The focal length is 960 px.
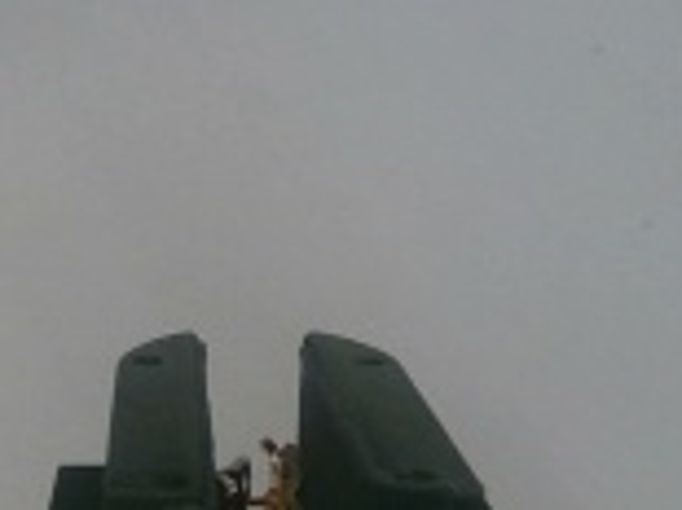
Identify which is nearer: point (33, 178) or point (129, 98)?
point (33, 178)

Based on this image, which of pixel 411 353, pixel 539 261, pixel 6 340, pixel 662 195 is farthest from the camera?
pixel 662 195

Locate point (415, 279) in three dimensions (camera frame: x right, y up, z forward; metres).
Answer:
(0.015, -0.006, 0.216)

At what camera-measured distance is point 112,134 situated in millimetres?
221

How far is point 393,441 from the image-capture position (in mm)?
80

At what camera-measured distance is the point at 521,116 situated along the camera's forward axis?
252 millimetres

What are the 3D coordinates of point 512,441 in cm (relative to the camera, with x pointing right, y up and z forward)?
(3.3, -3.7, 19.7)

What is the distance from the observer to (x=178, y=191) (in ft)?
0.707

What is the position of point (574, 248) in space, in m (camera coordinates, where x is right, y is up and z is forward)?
(0.051, 0.001, 0.230)

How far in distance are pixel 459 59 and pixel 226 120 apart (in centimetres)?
6.6

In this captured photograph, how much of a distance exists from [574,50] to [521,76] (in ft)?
0.064

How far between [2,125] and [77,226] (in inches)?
1.34

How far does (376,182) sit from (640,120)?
7.3 cm

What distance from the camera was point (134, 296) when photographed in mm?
197

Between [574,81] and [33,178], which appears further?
[574,81]

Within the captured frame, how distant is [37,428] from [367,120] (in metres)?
0.112

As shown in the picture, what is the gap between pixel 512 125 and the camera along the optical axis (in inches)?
9.83

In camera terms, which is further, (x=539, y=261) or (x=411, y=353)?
(x=539, y=261)

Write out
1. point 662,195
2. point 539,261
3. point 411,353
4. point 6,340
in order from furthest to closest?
point 662,195, point 539,261, point 411,353, point 6,340

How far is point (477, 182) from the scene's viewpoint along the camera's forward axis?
236mm

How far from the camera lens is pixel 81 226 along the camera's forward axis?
8.04 inches

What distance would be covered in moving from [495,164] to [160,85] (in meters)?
0.082

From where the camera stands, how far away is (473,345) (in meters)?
0.209
